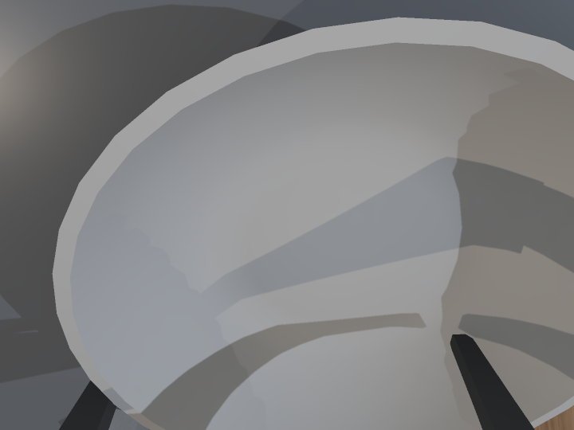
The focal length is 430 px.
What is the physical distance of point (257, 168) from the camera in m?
0.09

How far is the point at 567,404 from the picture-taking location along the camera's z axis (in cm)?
10.4

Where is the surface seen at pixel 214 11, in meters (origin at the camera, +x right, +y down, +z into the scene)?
(-0.014, -0.038, 0.080)

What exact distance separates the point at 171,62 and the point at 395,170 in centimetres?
5.3

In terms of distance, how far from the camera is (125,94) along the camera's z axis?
8.9cm

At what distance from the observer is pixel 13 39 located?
8.2cm

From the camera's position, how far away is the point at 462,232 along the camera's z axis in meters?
0.11

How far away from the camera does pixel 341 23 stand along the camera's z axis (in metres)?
0.08

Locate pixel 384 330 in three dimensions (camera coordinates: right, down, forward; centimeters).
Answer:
(2.9, 3.5, 12.7)

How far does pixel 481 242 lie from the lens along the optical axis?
4.22 inches

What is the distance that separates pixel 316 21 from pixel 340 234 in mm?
49

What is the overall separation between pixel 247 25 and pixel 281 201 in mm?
38

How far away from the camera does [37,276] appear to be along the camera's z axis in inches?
4.61

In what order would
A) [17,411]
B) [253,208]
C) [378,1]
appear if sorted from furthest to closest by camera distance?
1. [17,411]
2. [253,208]
3. [378,1]

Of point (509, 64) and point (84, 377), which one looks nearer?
point (509, 64)

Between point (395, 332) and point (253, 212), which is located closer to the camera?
point (253, 212)
